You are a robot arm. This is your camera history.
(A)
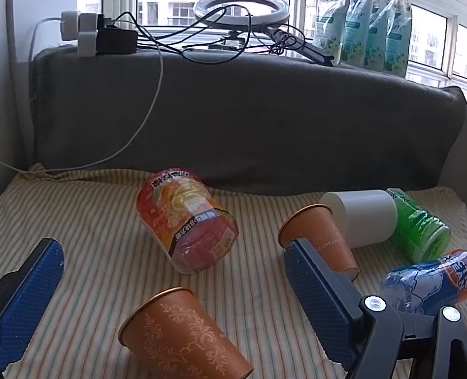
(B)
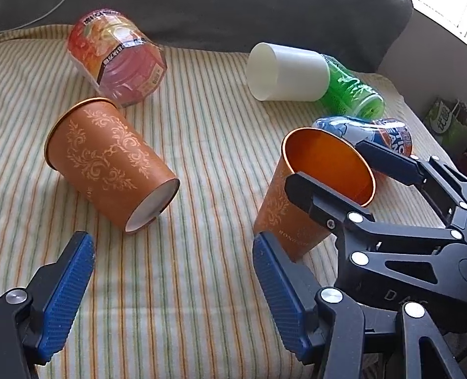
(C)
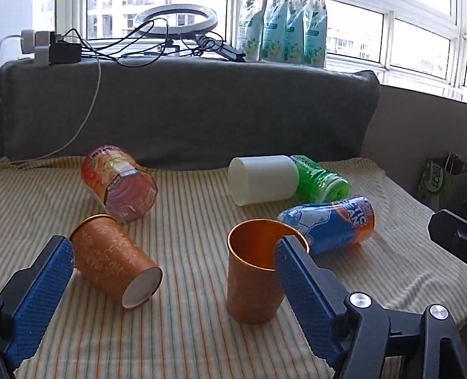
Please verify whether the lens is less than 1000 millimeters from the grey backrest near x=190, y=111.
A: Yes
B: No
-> A: Yes
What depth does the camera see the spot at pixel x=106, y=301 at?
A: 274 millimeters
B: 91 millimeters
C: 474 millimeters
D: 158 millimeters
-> A: 274 millimeters
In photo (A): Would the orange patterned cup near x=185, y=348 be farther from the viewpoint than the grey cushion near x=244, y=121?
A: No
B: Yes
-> A: No
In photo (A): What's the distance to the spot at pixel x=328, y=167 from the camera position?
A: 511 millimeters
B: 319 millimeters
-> A: 511 millimeters
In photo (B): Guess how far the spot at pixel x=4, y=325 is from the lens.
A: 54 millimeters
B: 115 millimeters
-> A: 54 millimeters
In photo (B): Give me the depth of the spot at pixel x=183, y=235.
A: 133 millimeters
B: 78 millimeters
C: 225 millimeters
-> C: 225 millimeters
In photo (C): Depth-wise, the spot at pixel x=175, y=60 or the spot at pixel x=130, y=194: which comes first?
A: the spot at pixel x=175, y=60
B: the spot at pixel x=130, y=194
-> B: the spot at pixel x=130, y=194
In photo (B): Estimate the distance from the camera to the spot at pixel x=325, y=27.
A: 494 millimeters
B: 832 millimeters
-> A: 494 millimeters
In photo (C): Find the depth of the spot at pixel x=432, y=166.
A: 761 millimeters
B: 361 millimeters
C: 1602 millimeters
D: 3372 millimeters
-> A: 761 millimeters
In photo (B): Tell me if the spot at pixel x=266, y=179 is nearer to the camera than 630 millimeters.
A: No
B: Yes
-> B: Yes
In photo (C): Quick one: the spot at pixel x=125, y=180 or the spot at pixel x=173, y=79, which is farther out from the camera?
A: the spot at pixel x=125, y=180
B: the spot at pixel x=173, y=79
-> B: the spot at pixel x=173, y=79
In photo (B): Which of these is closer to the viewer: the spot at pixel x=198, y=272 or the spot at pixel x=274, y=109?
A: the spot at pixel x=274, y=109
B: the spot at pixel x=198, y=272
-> B: the spot at pixel x=198, y=272
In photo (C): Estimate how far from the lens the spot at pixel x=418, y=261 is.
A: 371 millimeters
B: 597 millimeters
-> A: 371 millimeters
